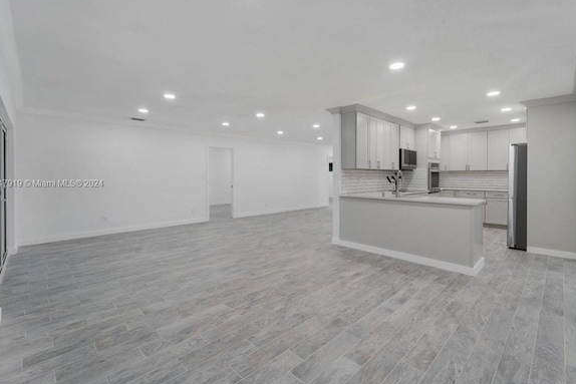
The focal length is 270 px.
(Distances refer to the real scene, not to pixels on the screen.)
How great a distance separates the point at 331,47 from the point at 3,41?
3072 mm

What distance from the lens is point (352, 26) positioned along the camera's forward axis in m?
2.26

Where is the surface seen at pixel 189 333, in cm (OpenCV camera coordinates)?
(-84, 121, 241)

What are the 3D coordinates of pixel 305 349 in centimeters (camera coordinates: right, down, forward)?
(14, 121, 215)

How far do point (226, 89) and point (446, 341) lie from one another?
3.98 meters

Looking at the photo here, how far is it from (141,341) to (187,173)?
5953mm

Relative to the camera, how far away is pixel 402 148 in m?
6.17

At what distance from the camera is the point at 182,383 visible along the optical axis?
1.84 meters

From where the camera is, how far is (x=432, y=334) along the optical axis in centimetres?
230

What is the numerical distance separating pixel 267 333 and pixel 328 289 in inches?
42.6

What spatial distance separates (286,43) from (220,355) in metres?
2.74

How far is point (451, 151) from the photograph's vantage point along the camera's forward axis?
7.48 metres

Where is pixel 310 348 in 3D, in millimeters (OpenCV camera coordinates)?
(179, 1210, 2160)

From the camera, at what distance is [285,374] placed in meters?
1.89

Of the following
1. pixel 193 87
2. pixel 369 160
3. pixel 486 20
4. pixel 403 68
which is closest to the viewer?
pixel 486 20

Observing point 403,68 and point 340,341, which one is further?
point 403,68

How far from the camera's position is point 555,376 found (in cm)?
181

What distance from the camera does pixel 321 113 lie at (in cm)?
562

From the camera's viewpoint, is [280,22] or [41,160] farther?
[41,160]

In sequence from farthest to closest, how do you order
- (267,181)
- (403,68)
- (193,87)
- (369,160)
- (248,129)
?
(267,181)
(248,129)
(369,160)
(193,87)
(403,68)

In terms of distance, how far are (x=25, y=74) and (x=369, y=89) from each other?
180 inches

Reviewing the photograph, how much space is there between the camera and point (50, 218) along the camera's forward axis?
5714 mm

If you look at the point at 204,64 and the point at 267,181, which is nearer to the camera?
the point at 204,64
